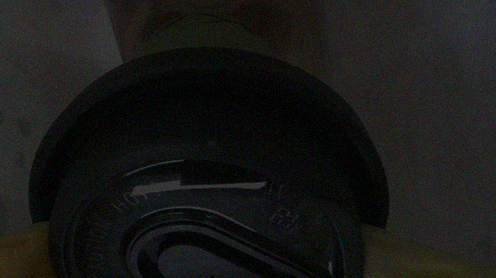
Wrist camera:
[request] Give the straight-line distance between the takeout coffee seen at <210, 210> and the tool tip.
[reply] about 0.028 meters
